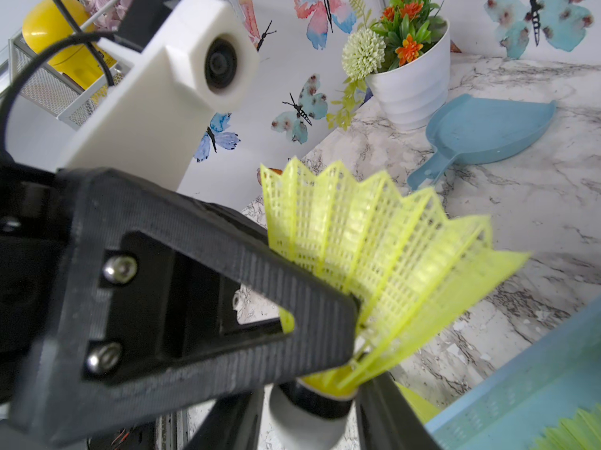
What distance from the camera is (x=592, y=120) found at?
307 mm

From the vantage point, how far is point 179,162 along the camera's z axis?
10.8cm

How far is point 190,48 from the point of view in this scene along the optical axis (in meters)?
0.08

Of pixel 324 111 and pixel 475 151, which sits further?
pixel 324 111

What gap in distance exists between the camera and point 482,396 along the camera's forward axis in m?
0.17

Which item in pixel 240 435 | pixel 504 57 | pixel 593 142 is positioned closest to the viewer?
pixel 240 435

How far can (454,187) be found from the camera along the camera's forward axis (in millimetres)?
350

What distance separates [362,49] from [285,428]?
0.41 m

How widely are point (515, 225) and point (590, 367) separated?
0.13 meters

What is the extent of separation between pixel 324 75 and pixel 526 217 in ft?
1.49

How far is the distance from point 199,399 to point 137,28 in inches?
4.21

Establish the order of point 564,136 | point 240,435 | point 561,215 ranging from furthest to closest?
point 564,136, point 561,215, point 240,435

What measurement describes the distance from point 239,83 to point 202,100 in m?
0.01

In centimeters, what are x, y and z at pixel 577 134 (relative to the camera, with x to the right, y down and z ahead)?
(32.6, -9.9, 30.7)

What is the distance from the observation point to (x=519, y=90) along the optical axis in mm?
384

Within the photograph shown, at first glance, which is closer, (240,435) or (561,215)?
(240,435)

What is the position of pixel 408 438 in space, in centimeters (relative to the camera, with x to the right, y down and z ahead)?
(2.6, 4.7, 6.3)

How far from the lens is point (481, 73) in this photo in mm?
445

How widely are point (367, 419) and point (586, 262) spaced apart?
0.29 m

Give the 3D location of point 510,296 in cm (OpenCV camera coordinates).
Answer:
(20.2, 6.4, 25.5)

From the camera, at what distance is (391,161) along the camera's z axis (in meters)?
0.44

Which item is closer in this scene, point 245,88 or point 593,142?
point 245,88

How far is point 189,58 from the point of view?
0.08m
